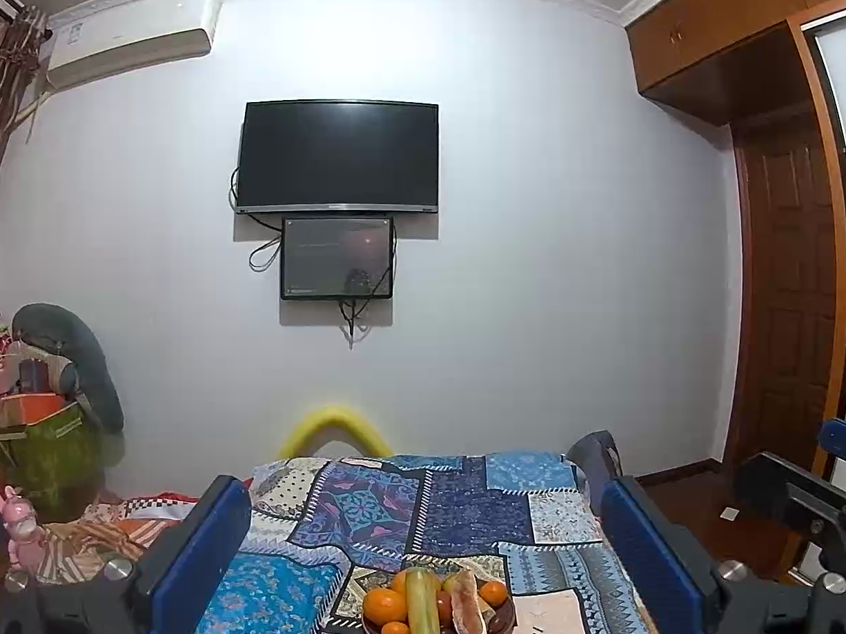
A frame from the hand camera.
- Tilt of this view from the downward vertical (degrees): 84°
